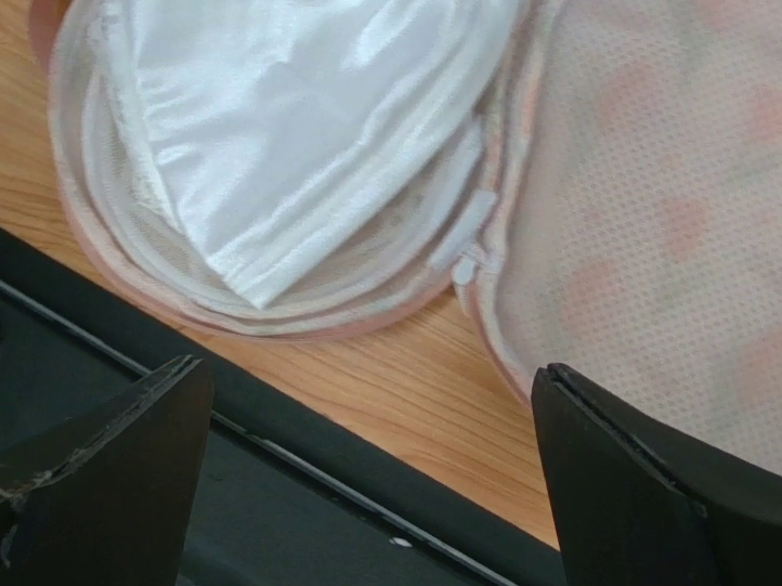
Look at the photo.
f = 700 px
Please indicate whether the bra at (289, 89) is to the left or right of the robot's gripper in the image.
left

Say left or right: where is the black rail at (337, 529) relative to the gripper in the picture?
left

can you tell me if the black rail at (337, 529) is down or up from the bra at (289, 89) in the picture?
down

